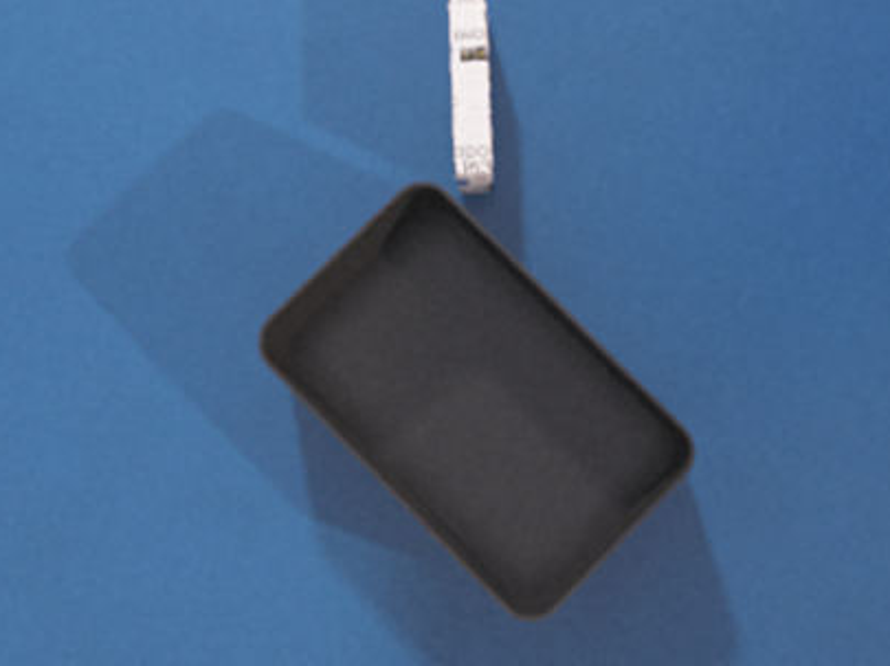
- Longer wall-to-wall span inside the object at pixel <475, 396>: 150 millimeters
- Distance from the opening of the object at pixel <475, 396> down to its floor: 50 millimeters
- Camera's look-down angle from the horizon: 84 degrees
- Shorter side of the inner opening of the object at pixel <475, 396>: 92 millimeters
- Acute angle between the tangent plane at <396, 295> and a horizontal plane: 0 degrees
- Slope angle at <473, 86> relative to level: 1 degree
